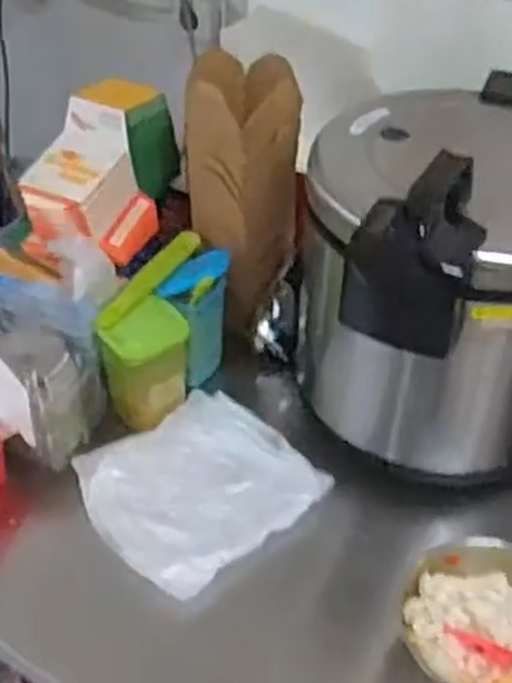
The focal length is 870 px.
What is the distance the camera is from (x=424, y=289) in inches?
33.26

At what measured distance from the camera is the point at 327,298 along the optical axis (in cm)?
102.2

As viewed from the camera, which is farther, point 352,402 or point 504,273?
point 352,402

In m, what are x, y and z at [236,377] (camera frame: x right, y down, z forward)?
(-0.027, 0.055, 1.220)

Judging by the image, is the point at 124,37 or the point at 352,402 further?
the point at 124,37

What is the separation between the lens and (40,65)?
1816mm

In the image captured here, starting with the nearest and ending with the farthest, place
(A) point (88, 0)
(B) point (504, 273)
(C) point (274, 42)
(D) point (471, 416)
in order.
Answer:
1. (B) point (504, 273)
2. (D) point (471, 416)
3. (C) point (274, 42)
4. (A) point (88, 0)

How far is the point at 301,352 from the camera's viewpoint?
1147 mm

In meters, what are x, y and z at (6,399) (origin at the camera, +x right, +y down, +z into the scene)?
(-0.293, 0.072, 1.026)

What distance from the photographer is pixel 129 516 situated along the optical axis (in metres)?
1.016

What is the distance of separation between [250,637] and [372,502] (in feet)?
0.905

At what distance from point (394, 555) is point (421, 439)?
0.880ft

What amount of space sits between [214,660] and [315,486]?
421mm

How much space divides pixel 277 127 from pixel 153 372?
1.087 ft

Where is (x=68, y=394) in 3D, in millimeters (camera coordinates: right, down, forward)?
(-231, 69, 1077)

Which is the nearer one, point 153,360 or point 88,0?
point 153,360

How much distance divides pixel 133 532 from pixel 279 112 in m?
0.530

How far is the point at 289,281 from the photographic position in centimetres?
110.2

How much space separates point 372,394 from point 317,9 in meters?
0.555

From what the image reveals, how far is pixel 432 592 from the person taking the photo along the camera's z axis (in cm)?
89.1

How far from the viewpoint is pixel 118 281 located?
3.552 feet

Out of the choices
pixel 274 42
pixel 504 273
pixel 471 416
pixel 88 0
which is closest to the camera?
pixel 504 273

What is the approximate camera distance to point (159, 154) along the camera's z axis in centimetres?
124.4
